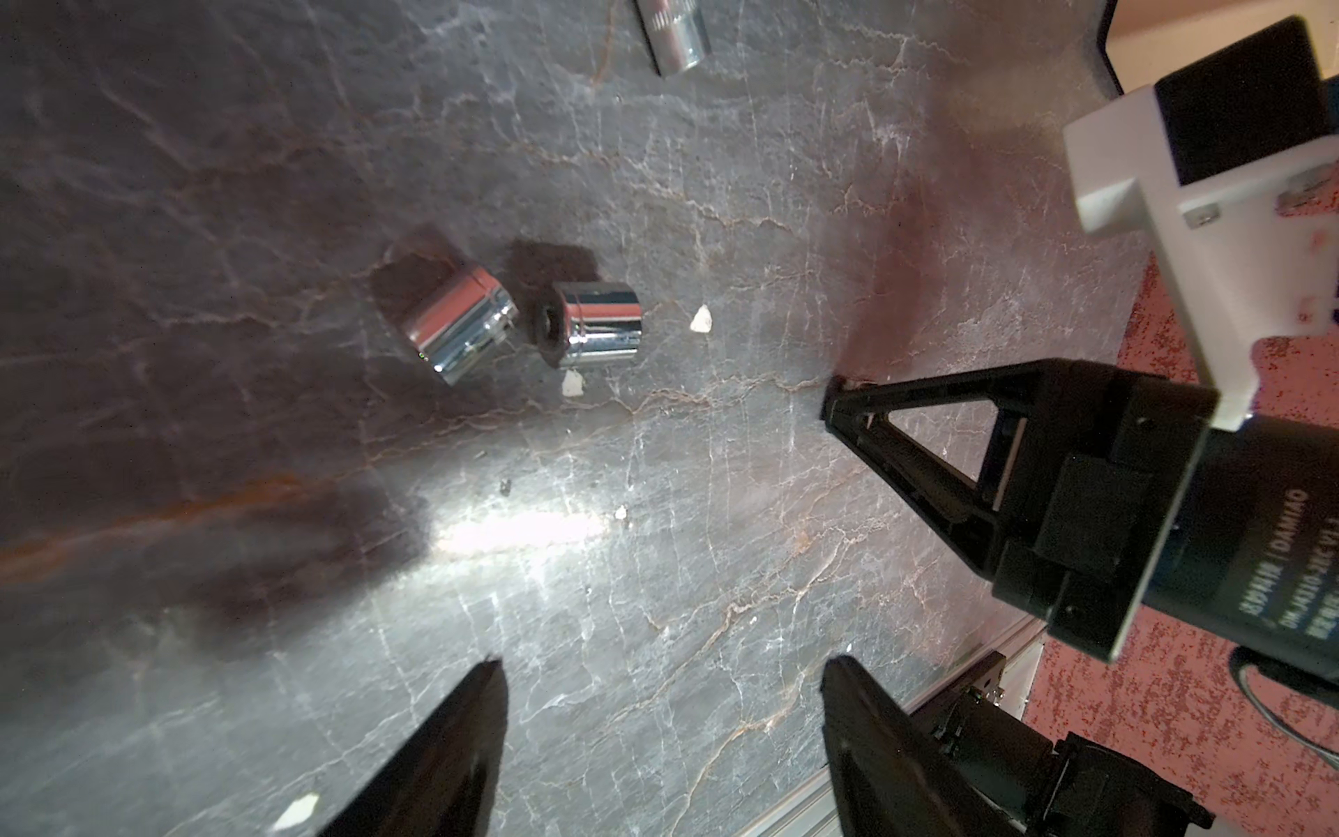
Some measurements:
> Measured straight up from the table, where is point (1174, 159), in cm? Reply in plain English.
It's 8.7 centimetres up.
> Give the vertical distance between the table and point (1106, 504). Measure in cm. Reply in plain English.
Its height is 9.8 centimetres.
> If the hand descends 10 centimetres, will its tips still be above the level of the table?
no
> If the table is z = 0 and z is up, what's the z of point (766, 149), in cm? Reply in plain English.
It's 0.0 centimetres up.
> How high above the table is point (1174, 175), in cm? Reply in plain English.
It's 8.8 centimetres up.
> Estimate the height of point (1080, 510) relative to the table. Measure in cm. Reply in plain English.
Its height is 9.4 centimetres.
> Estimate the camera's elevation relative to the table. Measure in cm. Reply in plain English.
It's 11.7 centimetres up.
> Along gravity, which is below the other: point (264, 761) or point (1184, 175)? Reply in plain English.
Point (264, 761) is lower.
